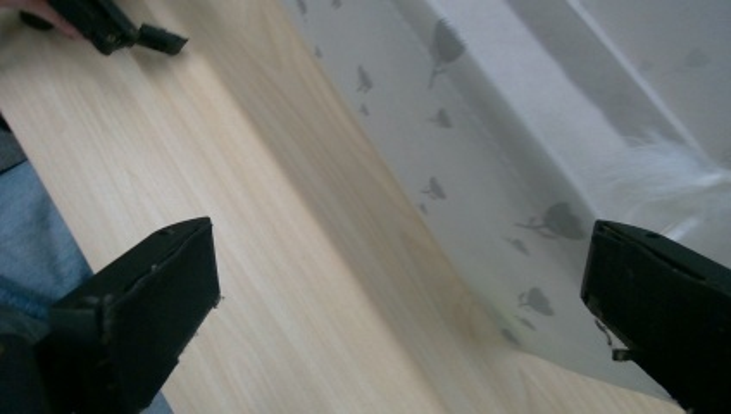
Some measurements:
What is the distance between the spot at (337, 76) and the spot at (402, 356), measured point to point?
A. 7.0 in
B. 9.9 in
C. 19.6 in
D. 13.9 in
B.
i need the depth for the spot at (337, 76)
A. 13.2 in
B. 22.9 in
A.
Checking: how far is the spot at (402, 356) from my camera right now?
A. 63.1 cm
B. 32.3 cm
B.
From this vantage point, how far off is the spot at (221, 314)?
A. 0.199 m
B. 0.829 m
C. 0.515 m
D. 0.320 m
D.
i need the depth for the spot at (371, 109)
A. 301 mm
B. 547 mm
A.
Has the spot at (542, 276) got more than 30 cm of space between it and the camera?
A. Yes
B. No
B.
